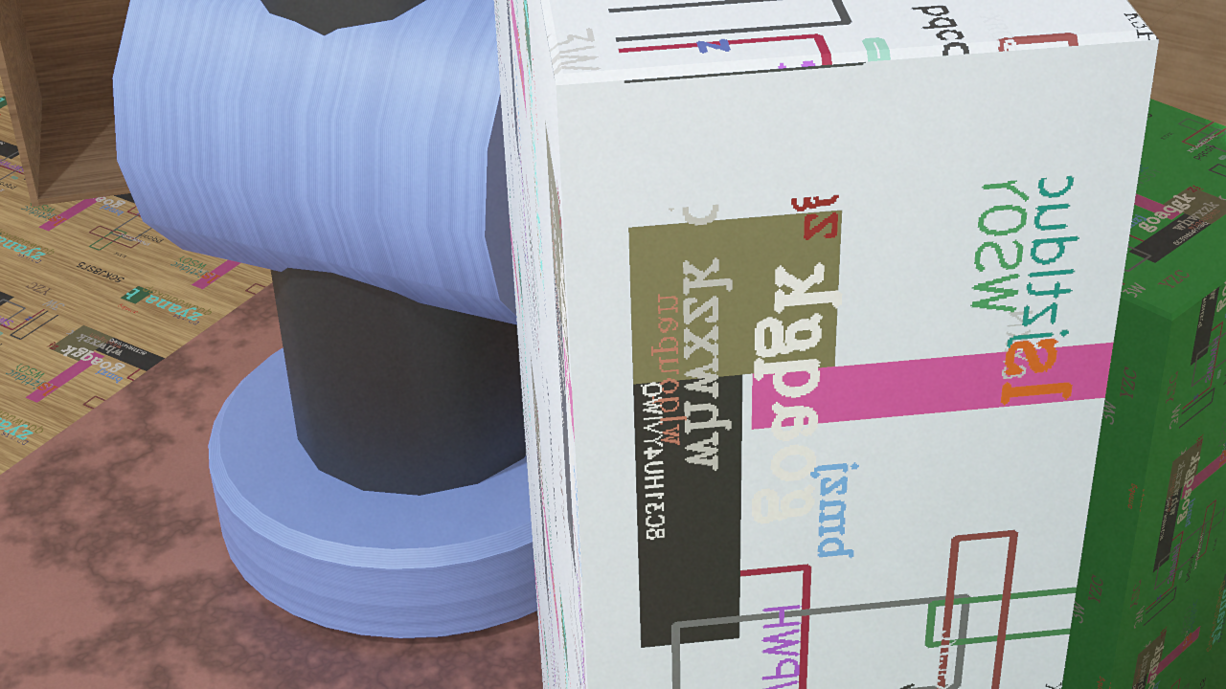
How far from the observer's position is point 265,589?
0.56 metres

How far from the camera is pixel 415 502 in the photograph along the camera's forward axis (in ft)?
1.81

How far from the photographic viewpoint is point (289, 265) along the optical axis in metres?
0.52

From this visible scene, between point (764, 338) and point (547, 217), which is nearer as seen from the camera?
point (764, 338)

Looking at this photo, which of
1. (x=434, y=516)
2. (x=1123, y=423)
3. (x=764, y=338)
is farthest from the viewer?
(x=434, y=516)

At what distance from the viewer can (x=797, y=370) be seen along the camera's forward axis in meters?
0.20

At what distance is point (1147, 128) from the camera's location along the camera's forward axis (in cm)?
38.8

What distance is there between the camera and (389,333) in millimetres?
522

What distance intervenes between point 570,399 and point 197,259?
6.109 feet

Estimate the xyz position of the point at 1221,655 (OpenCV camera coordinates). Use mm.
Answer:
(138, 71, 427)

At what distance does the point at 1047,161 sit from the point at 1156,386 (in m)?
0.16

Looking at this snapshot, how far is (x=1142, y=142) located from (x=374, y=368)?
1.182 ft

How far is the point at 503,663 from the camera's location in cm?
54.6

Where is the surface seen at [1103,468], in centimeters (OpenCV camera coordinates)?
(9.4, 2.4, 36.0)

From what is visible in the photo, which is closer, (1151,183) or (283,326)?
(1151,183)

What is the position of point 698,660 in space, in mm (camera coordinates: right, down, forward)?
(10, 38, 228)

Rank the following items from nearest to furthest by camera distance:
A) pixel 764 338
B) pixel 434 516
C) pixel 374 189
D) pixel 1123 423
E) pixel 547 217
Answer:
pixel 764 338 → pixel 547 217 → pixel 1123 423 → pixel 374 189 → pixel 434 516

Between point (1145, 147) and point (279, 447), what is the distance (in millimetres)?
295

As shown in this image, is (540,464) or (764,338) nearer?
(764,338)

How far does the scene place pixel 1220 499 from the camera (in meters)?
0.39

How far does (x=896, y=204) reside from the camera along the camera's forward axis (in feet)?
0.63

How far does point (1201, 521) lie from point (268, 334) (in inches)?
15.53

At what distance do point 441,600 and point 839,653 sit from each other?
325 millimetres
